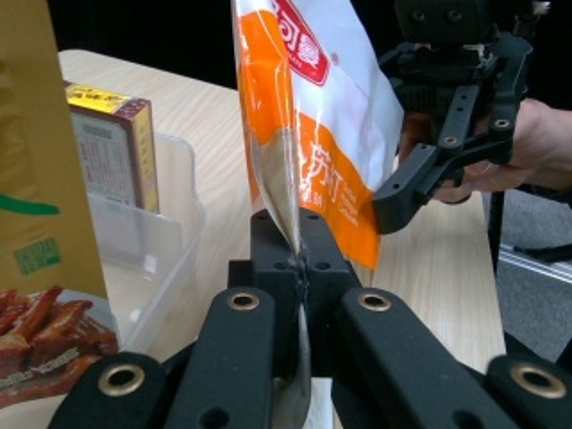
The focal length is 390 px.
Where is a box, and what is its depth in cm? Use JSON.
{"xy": [111, 117], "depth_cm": 20.2}
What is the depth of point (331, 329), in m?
0.080
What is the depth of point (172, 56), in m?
0.813
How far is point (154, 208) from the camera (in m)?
0.259
